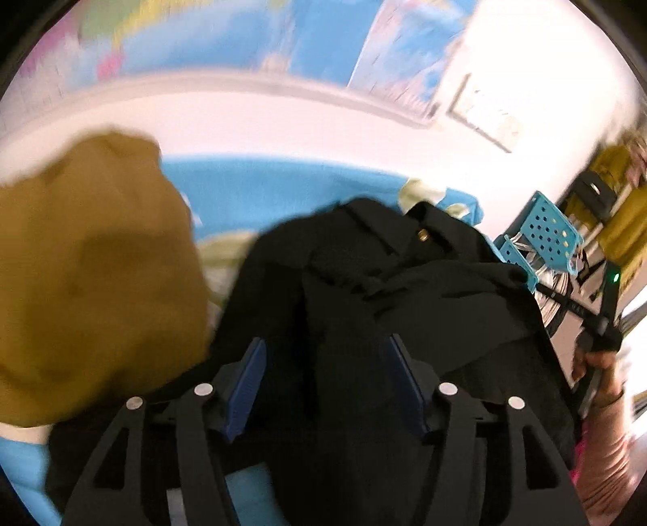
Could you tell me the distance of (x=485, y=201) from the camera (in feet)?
1.804

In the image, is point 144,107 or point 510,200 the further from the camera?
point 510,200

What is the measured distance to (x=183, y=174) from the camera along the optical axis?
25.0cm

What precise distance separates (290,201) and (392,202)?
0.186 metres

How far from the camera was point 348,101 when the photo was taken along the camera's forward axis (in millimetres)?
266

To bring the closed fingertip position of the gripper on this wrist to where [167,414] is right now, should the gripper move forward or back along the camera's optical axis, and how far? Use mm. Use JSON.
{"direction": "back", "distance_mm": 71}

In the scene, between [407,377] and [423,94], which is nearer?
[407,377]

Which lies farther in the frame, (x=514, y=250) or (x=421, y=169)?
(x=514, y=250)

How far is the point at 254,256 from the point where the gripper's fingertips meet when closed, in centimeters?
11.5

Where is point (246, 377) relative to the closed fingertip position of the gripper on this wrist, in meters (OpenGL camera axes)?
(-0.028, -0.001, 0.046)

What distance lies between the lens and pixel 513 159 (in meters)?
0.432

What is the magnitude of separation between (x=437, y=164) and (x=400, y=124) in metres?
0.135

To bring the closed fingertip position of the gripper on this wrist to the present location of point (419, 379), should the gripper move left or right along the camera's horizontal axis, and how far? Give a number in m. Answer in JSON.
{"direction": "right", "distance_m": 0.035}

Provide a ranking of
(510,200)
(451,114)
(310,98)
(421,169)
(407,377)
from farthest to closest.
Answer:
(510,200) > (421,169) > (451,114) > (310,98) > (407,377)

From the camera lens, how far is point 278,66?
0.202m

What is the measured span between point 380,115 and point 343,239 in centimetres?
20.8

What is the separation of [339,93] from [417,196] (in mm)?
246

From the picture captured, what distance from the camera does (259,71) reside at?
200 mm

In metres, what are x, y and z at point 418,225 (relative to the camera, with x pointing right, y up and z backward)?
(0.120, 0.068, -0.294)

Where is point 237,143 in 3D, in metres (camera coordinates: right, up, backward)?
(-0.109, 0.172, -0.270)

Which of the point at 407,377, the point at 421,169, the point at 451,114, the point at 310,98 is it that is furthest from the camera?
the point at 421,169

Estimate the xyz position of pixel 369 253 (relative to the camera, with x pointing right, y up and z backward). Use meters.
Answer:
(0.046, 0.026, -0.246)

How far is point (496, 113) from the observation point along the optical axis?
1.021 feet

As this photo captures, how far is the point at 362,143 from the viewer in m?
0.330

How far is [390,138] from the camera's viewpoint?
0.332 metres

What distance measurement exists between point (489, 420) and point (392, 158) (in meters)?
0.401

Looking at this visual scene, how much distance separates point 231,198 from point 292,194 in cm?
8.3
